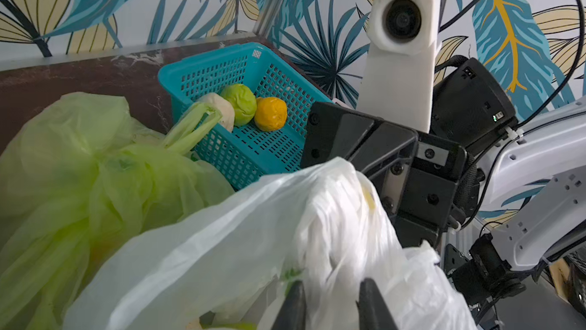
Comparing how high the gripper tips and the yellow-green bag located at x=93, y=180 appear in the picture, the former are lower.
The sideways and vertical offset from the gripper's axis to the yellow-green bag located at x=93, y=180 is 189 mm left and 47 mm down.
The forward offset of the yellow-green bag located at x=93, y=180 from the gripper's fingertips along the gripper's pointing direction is 120 mm.
